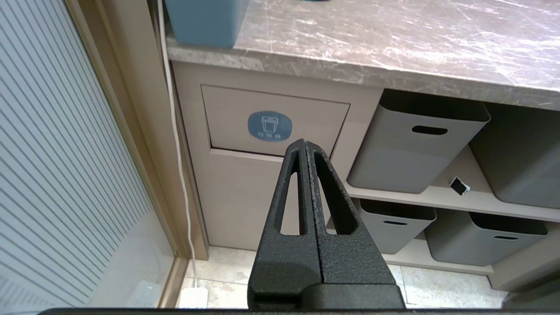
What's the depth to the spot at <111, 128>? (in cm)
~51.8 centimeters.
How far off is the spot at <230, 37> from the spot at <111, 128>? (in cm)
~27.5 centimeters.
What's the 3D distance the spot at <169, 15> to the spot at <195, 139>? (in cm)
~31.5 centimeters.
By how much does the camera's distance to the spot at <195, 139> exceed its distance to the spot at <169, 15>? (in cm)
~26.7 centimeters.
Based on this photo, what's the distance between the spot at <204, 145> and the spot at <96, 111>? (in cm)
~26.3 centimeters.
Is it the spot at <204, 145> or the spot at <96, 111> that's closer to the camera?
The spot at <96, 111>.
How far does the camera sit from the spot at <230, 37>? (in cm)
~44.6 centimeters.
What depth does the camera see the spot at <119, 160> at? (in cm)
~56.4 centimeters.
